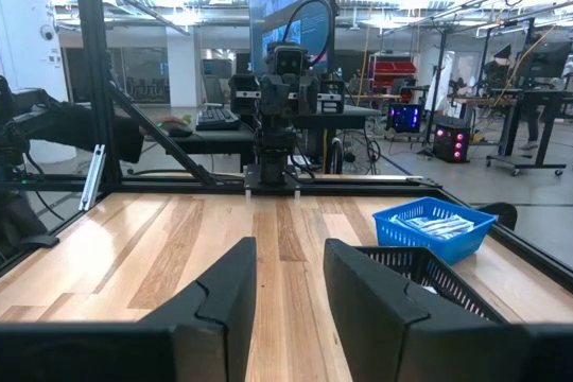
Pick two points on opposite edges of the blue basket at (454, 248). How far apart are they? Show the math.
True size: about 14.9 cm
Edge pixels: (375, 213), (481, 241)
Size in the image = sqrt((481 - 375)^2 + (241 - 213)^2) = 110 px
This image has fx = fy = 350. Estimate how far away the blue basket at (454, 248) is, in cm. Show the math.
Depth = focal length * true size / size in the image = 350 * 14.9 / 110 = 47.4 cm
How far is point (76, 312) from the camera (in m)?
0.366
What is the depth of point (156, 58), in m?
3.981
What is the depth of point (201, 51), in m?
4.027
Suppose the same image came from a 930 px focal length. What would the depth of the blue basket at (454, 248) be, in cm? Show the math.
Depth = focal length * true size / size in the image = 930 * 14.9 / 110 = 126.0 cm
